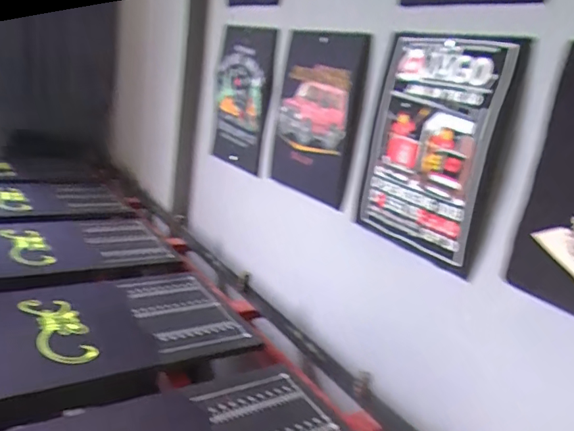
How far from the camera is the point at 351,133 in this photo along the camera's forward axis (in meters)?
1.068

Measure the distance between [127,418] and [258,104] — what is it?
2.828ft

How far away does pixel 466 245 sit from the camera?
0.861 meters

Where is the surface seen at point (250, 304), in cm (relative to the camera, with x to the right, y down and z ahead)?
(-9.3, 23.1, 127.6)

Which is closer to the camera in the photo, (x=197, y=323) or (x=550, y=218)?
(x=550, y=218)

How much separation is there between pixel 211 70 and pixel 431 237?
2.970 feet

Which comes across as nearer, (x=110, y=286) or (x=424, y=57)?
(x=424, y=57)

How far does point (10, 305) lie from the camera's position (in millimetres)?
1081

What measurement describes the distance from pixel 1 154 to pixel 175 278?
143.3cm

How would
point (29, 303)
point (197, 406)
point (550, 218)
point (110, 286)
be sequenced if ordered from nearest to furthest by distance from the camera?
point (550, 218), point (197, 406), point (29, 303), point (110, 286)

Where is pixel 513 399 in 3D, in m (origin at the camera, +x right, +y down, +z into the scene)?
(0.401, 0.326, 0.881)

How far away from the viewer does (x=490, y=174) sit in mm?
806

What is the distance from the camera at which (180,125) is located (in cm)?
205.3

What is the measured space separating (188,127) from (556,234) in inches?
62.82

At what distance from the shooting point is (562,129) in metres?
0.721

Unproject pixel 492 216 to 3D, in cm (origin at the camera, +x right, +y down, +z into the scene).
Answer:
(33.8, 0.2, 81.8)

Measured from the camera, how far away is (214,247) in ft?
5.608

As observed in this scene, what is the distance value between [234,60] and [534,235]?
91.3 centimetres

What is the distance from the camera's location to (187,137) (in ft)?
7.135

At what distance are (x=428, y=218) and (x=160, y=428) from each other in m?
0.590

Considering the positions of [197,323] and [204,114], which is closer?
[197,323]

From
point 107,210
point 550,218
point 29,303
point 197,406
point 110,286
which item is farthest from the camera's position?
point 107,210

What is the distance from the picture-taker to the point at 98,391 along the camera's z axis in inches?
34.49
